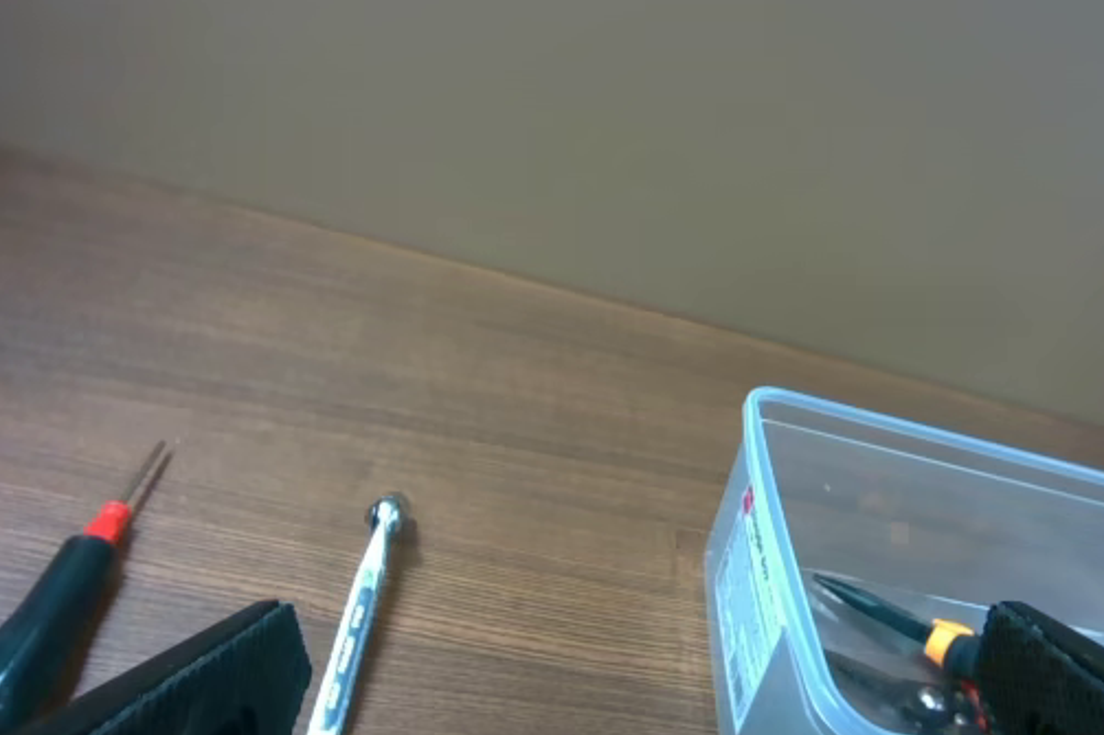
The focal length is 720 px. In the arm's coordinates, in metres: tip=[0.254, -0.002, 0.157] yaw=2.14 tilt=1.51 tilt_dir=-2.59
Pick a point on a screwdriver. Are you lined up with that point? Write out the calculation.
Screwdriver: at (9, 681)
Going straight down, the gripper lands: below the picture
Gap right in the picture ≈ -0.153 m
Gap up in the picture ≈ 0.076 m
Picture right, in the arm's axes = (cos(yaw), sin(yaw)) = (cos(2.14), sin(2.14)) = (-0.539, 0.842)
Picture up, in the arm's axes = (-sin(yaw), cos(yaw)) = (-0.842, -0.539)
Move = gap right · picture right + gap up · picture up = -0.153 · (-0.539, 0.842) + 0.076 · (-0.842, -0.539) = (0.018, -0.170) m
Target = tip + move = (0.254, -0.002) + (0.018, -0.170) = (0.272, -0.172) m
Length of the move = √(0.018² + (-0.170)²) = 0.171 m
Lined up (within 0.02 m)? 0.171 ≥ 0.02, so no
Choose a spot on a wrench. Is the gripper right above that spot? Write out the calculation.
Wrench: at (389, 510)
Going straight down, the gripper lands: below the picture
Gap right in the picture ≈ -0.072 m
Gap up in the picture ≈ 0.179 m
Picture right, in the arm's axes = (cos(yaw), sin(yaw)) = (cos(2.14), sin(2.14)) = (-0.539, 0.842)
Picture up, in the arm's axes = (-sin(yaw), cos(yaw)) = (-0.842, -0.539)
Move = gap right · picture right + gap up · picture up = -0.072 · (-0.539, 0.842) + 0.179 · (-0.842, -0.539) = (-0.112, -0.157) m
Target = tip + move = (0.254, -0.002) + (-0.112, -0.157) = (0.142, -0.159) m
Length of the move = √((-0.112)² + (-0.157)²) = 0.193 m
Lined up (within 0.02 m)? 0.193 ≥ 0.02, so no
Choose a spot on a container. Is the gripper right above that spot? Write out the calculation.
Container: at (960, 523)
Going straight down, the gripper lands: below the picture
Gap right in the picture ≈ 0.207 m
Gap up in the picture ≈ 0.224 m
Picture right, in the arm's axes = (cos(yaw), sin(yaw)) = (cos(2.14), sin(2.14)) = (-0.539, 0.842)
Picture up, in the arm's axes = (-sin(yaw), cos(yaw)) = (-0.842, -0.539)
Move = gap right · picture right + gap up · picture up = 0.207 · (-0.539, 0.842) + 0.224 · (-0.842, -0.539) = (-0.300, 0.054) m
Target = tip + move = (0.254, -0.002) + (-0.300, 0.054) = (-0.046, 0.052) m
Length of the move = √((-0.300)² + 0.054²) = 0.305 m
Lined up (within 0.02 m)? 0.305 ≥ 0.02, so no
